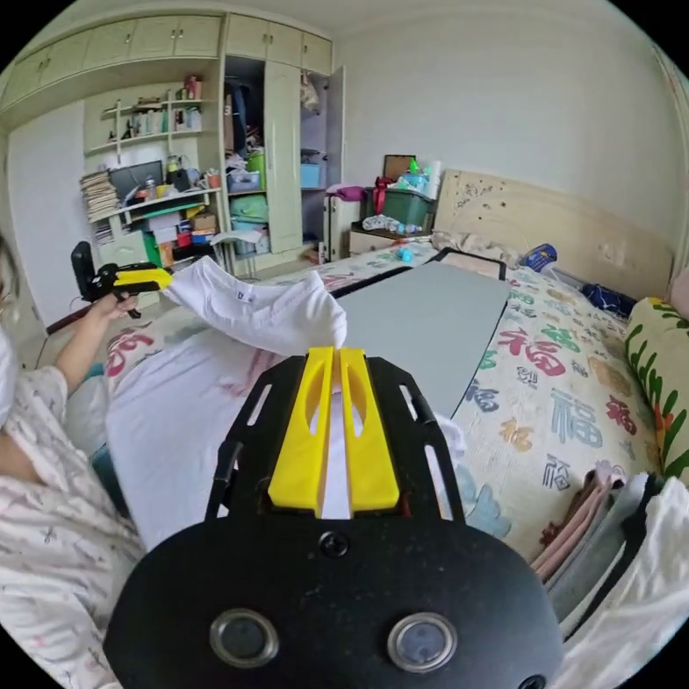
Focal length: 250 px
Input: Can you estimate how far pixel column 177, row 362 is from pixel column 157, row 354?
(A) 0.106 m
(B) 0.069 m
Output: A
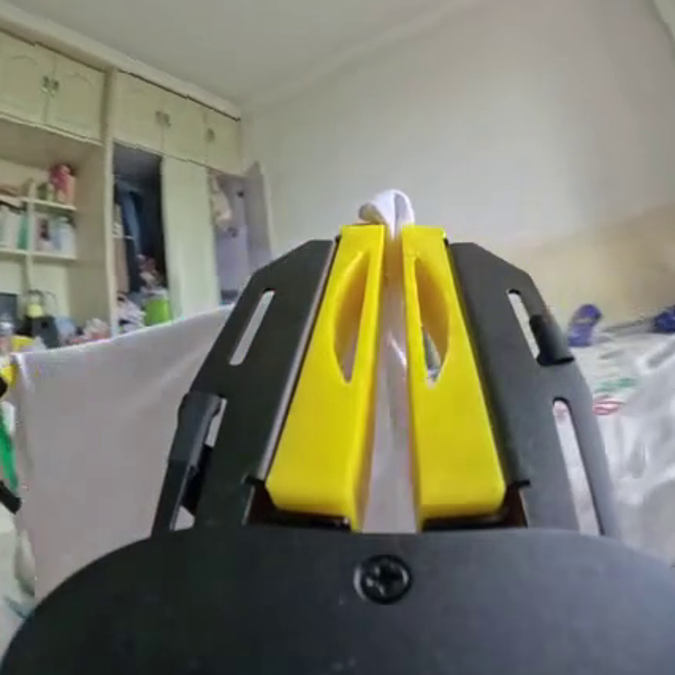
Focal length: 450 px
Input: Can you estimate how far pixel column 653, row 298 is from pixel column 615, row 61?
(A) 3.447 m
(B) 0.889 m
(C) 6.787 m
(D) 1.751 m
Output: D
